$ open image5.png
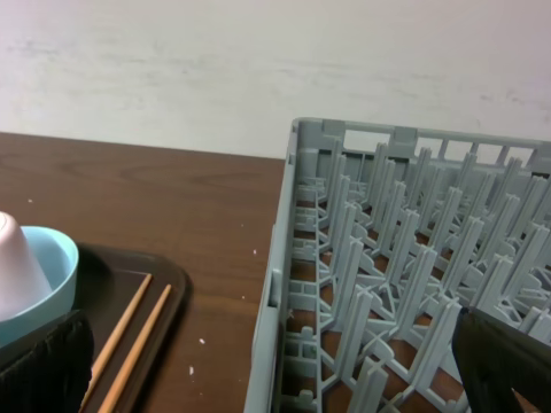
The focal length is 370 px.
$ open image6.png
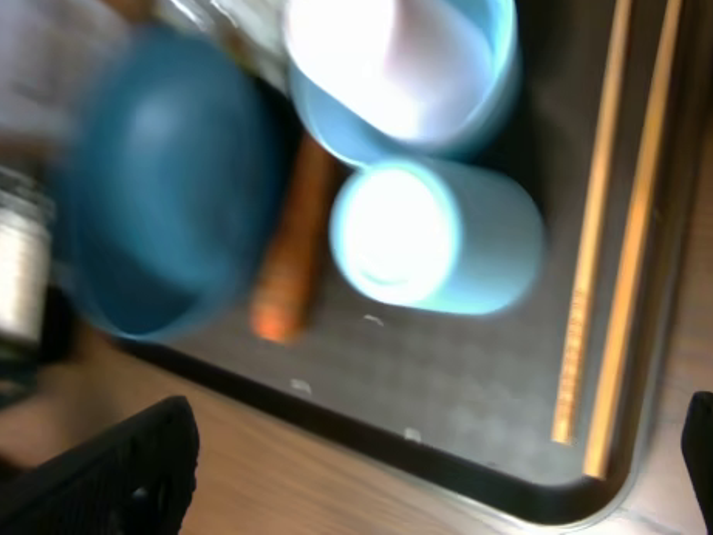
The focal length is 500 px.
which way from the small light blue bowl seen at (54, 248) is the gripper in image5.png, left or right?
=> Right
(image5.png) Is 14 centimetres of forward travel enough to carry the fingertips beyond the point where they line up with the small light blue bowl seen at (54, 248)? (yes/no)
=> No
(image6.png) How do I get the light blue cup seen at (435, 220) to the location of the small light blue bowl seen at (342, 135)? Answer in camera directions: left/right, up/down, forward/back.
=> Left 4.7 centimetres, up 4.9 centimetres and forward 7.5 centimetres
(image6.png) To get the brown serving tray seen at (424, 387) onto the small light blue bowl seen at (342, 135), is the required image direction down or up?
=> Up
